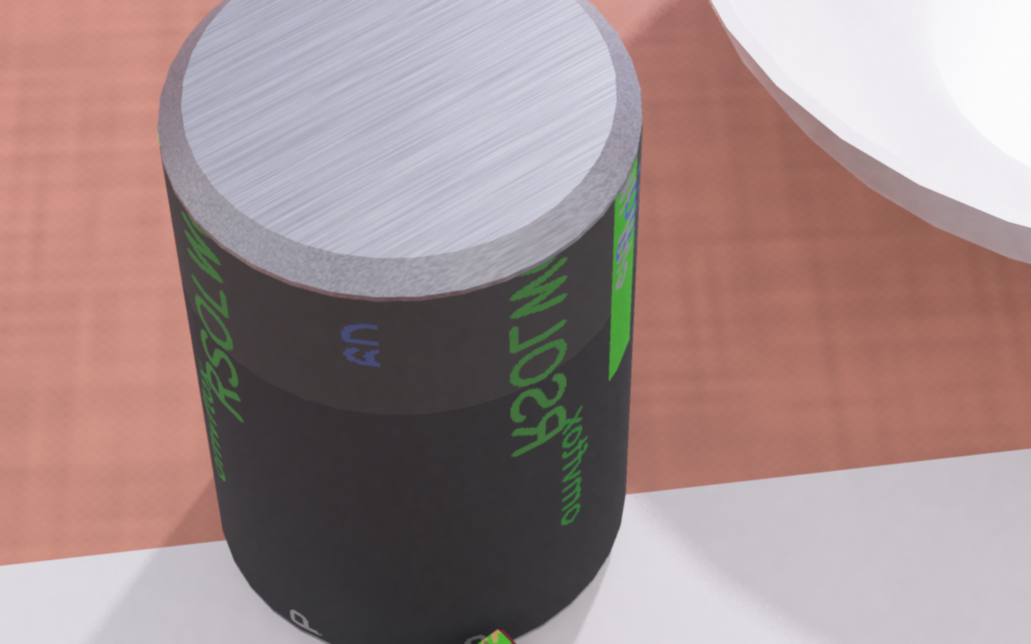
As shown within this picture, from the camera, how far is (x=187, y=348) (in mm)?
521

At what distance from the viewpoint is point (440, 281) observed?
392mm

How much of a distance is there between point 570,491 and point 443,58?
0.08 metres

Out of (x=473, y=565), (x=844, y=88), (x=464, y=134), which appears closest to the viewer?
(x=464, y=134)

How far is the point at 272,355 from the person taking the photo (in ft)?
1.35

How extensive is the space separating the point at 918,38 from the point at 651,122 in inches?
2.34

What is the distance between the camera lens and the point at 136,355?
1.705ft

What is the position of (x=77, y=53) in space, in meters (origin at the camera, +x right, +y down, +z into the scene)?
(-0.092, -0.056, 0.569)

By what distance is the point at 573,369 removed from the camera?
42.3 centimetres

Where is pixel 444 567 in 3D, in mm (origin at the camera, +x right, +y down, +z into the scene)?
(-12, 41, 448)

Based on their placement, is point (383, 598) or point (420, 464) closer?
point (420, 464)

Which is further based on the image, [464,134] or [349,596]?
[349,596]

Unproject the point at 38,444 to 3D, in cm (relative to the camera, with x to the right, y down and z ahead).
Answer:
(-8.9, 2.3, 50.7)

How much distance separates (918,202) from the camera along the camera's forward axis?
1.587 feet

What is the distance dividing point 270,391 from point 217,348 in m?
0.01

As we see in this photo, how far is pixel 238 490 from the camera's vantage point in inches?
17.95

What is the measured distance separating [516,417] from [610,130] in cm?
4.9

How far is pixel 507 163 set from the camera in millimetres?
402

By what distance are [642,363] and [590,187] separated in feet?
0.40

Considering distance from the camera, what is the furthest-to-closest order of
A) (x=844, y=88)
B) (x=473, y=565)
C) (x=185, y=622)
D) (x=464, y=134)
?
(x=844, y=88), (x=185, y=622), (x=473, y=565), (x=464, y=134)

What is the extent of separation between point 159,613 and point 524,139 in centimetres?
12.9

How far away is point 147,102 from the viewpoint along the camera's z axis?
0.56 metres

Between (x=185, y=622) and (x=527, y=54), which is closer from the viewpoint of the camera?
(x=527, y=54)
